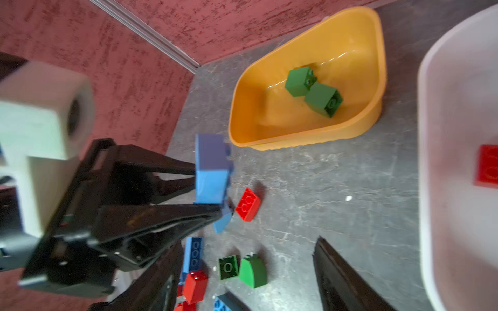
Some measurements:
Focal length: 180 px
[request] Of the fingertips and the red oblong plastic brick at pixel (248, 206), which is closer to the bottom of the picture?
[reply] the fingertips
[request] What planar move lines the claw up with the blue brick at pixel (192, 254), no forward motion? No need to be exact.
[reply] 4in to the left, then 11in down
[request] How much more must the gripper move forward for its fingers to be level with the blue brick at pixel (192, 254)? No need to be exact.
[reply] 7in
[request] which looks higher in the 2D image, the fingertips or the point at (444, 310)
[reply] the fingertips
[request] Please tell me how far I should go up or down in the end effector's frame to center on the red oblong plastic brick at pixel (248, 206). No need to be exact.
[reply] 6in down
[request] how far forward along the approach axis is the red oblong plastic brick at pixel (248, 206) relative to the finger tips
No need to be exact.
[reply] 7in
